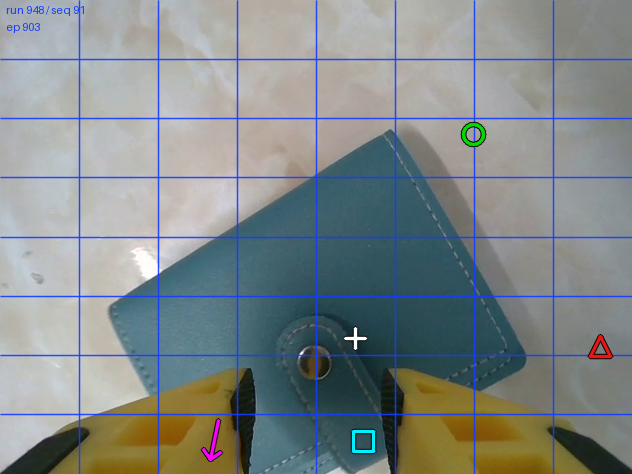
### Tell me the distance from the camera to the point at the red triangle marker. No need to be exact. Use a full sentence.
The depth of the point at the red triangle marker is 5 inches.

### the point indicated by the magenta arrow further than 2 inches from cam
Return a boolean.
true

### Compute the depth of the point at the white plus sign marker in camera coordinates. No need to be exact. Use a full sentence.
The range from the camera to the point at the white plus sign marker is 4 inches.

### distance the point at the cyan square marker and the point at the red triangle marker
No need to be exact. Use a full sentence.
The real-world distance between the point at the cyan square marker and the point at the red triangle marker is approximately 3 inches.

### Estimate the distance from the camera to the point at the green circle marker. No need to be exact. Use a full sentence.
The z-distance from the camera to the point at the green circle marker is 5 inches.

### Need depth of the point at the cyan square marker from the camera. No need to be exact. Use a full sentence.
Judging by eye, the point at the cyan square marker is 4 inches from the camera.

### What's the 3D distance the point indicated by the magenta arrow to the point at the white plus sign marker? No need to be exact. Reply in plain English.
Straight-line distance, the point indicated by the magenta arrow to the point at the white plus sign marker: 2 inches.

